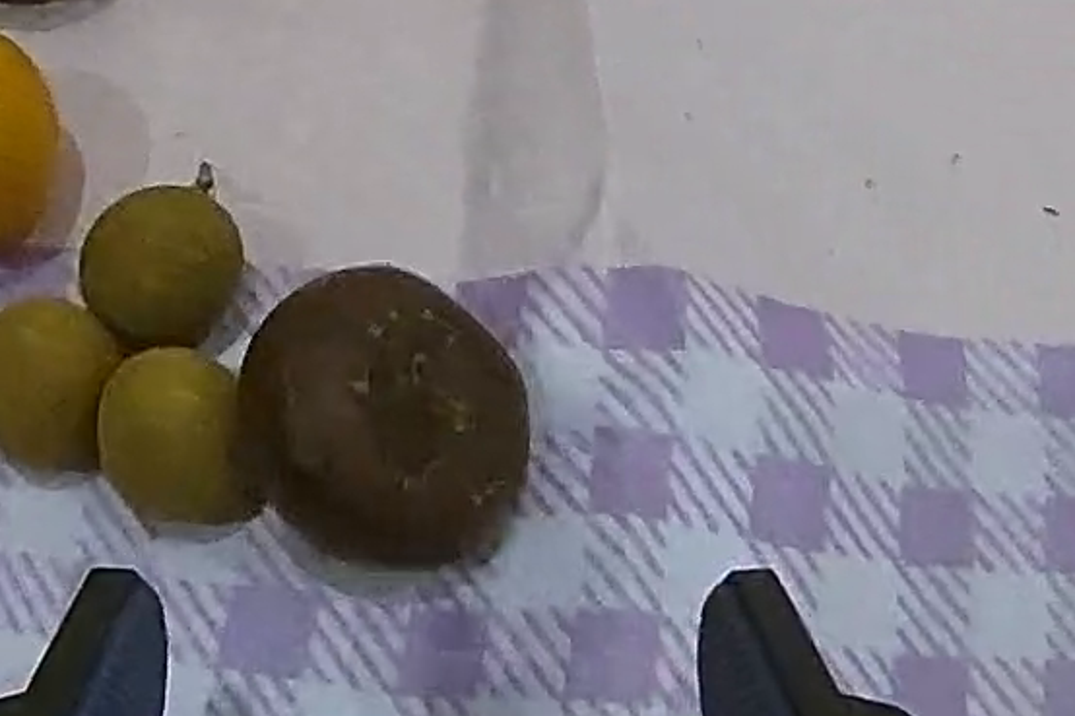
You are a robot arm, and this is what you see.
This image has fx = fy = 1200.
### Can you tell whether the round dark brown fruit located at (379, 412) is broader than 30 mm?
Yes

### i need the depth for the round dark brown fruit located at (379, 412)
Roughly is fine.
That's 15 cm.

